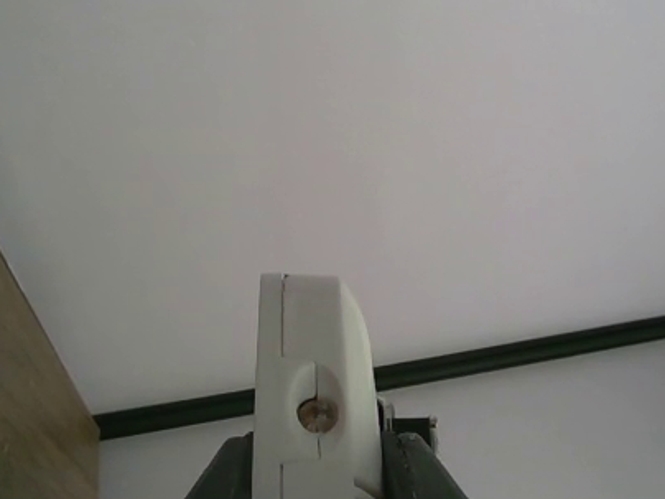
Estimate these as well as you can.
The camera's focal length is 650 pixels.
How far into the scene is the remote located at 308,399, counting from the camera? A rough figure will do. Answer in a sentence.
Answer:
The z-distance from the camera to the remote located at 308,399 is 87 millimetres.
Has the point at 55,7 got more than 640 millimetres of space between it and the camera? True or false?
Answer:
false
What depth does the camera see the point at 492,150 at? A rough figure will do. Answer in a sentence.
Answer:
Looking through the camera, the point at 492,150 is about 722 millimetres away.
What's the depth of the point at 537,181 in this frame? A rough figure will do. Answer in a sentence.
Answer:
By my estimate, the point at 537,181 is 779 millimetres from the camera.
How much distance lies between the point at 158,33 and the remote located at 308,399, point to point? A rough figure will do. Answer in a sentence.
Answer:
Measured in 3D, the distance from the point at 158,33 to the remote located at 308,399 is 509 millimetres.
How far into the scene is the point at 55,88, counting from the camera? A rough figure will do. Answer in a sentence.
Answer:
The camera sees the point at 55,88 at a depth of 547 millimetres.
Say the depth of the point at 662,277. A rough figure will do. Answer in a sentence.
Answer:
From the lens, the point at 662,277 is about 1006 millimetres away.
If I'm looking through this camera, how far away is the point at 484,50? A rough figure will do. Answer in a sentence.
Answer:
The point at 484,50 sits 620 millimetres from the camera.
